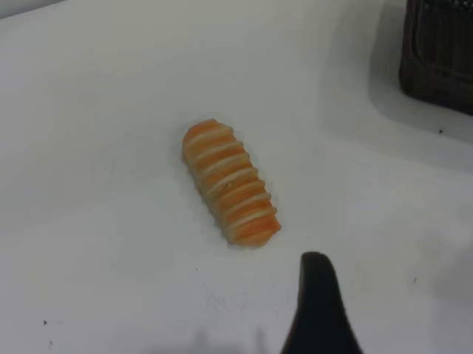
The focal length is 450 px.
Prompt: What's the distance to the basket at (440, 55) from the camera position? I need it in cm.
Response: 55.2 cm.

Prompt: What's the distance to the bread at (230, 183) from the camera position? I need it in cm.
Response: 45.9 cm.

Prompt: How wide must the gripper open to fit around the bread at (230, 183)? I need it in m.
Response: 0.065 m.

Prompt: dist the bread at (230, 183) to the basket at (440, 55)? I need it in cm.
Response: 30.9 cm.

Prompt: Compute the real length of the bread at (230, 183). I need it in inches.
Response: 5.8 in.

